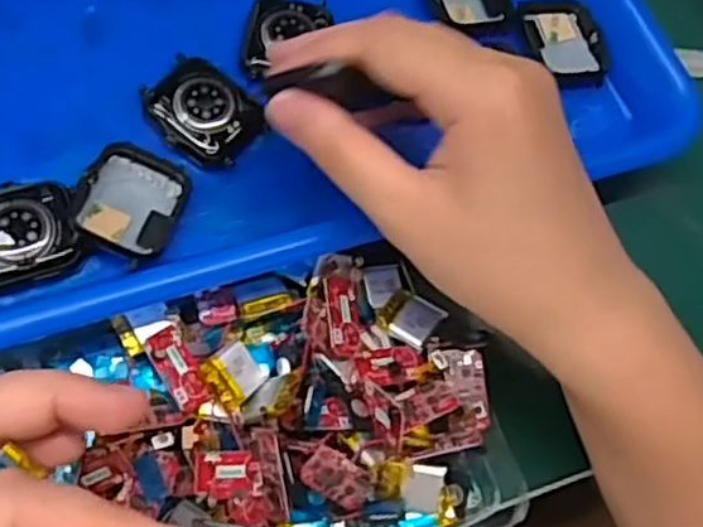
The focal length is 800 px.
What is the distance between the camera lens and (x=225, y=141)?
0.997 ft

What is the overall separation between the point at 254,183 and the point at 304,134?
62 millimetres

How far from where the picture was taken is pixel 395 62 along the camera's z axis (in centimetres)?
23.9

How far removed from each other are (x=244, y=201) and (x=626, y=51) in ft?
0.627

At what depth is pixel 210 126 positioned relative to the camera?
30.1 centimetres

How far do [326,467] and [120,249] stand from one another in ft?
0.339

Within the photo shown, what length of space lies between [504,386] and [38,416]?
7.15 inches

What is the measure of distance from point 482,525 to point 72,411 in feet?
0.543

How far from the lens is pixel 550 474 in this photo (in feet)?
1.011

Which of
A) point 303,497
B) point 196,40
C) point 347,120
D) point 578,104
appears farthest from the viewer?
point 578,104

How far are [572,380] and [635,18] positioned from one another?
0.616 feet

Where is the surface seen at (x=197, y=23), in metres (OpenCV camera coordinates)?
(-0.066, -0.103, 0.327)

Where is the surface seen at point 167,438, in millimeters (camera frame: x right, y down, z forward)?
(-61, 57, 264)

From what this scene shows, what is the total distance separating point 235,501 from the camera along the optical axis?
266 mm

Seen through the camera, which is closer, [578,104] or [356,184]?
[356,184]

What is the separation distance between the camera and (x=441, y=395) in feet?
0.962

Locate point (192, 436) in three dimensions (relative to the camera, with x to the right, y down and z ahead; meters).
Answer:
(-0.052, 0.056, 0.261)

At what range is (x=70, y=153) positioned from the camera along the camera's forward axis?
0.291 meters

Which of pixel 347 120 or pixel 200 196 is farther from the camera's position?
pixel 200 196

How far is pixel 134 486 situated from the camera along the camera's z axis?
0.258 metres

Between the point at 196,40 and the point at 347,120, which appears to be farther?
the point at 196,40

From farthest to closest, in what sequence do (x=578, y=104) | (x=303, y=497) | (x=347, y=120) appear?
(x=578, y=104)
(x=303, y=497)
(x=347, y=120)

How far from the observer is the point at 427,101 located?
0.785 feet
